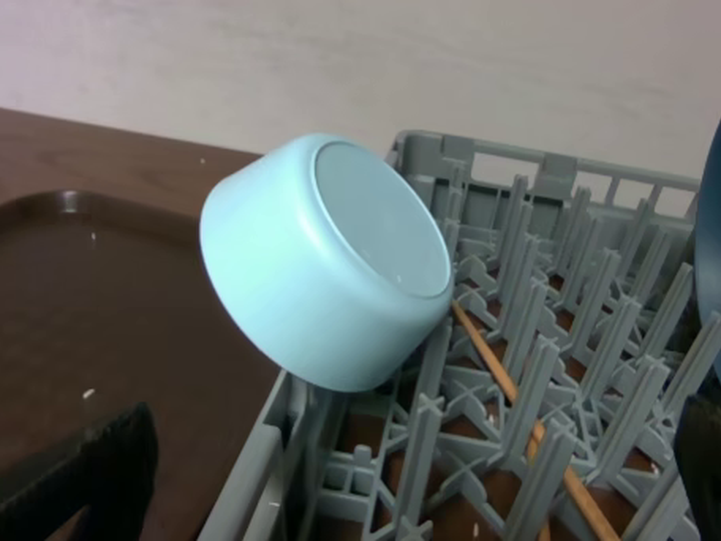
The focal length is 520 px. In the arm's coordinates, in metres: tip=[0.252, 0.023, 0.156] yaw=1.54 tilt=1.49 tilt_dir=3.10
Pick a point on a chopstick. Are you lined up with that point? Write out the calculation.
Chopstick: at (587, 506)
Spot straight below the gripper: below the picture
Gap right in the picture ≈ 0.096 m
Gap up in the picture ≈ 0.084 m
Picture right, in the arm's axes = (cos(yaw), sin(yaw)) = (cos(1.54), sin(1.54)) = (0.031, 1.000)
Picture up, in the arm's axes = (-sin(yaw), cos(yaw)) = (-1.000, 0.031)
Move = gap right × picture right + gap up × picture up = 0.096 × (0.031, 1.000) + 0.084 × (-1.000, 0.031) = (-0.081, 0.099) m
Goal = tip + move = (0.252, 0.023) + (-0.081, 0.099) = (0.171, 0.122) m
Length of the move = √((-0.081)² + 0.099²) = 0.128 m
Lined up (within 0.02 m)? 0.128 ≥ 0.02, so no
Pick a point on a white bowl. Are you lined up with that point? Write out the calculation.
White bowl: at (320, 238)
Spot straight below the gripper: below the picture
Gap right in the picture ≈ -0.033 m
Gap up in the picture ≈ 0.095 m
Picture right, in the arm's axes = (cos(yaw), sin(yaw)) = (cos(1.54), sin(1.54)) = (0.031, 1.000)
Picture up, in the arm's axes = (-sin(yaw), cos(yaw)) = (-1.000, 0.031)
Move = gap right × picture right + gap up × picture up = -0.033 × (0.031, 1.000) + 0.095 × (-1.000, 0.031) = (-0.096, -0.030) m
Goal = tip + move = (0.252, 0.023) + (-0.096, -0.030) = (0.156, -0.007) m
Length of the move = √((-0.096)² + (-0.030)²) = 0.101 m
Lined up (within 0.02 m)? 0.101 ≥ 0.02, so no
